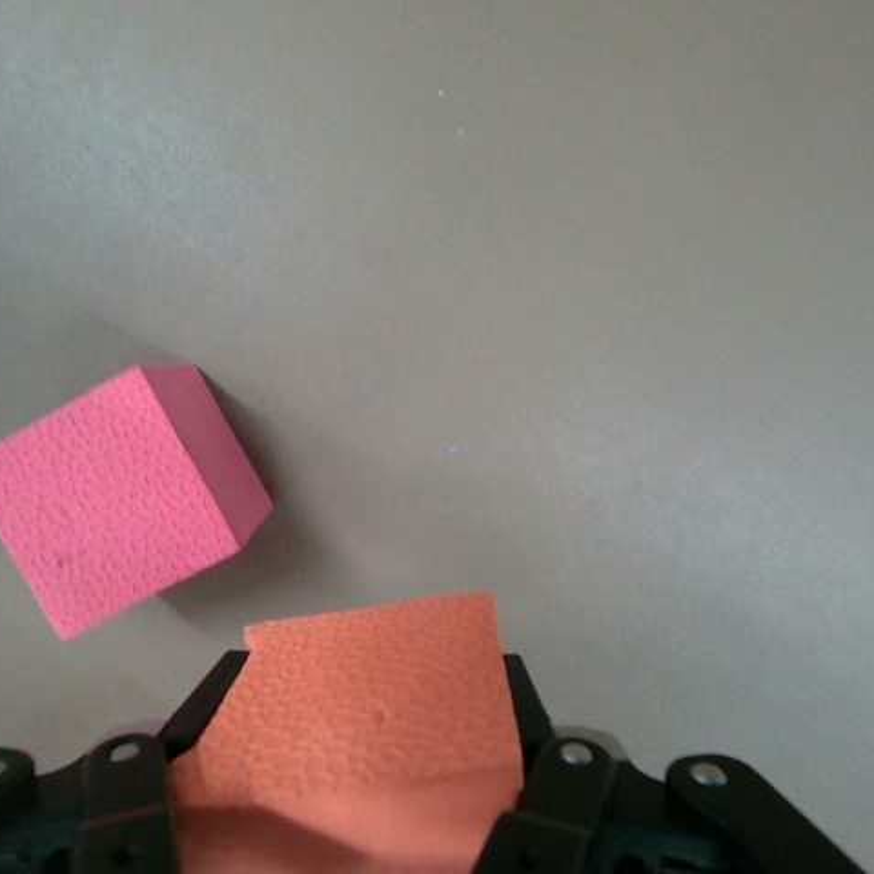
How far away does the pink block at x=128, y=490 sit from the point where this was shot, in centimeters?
Roughly 20.0 cm.
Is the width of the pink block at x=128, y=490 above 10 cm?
Nope.
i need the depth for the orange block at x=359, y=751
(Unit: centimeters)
Roughly 10.8 cm.
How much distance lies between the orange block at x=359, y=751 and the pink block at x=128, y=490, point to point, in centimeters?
Roughly 12.2 cm.
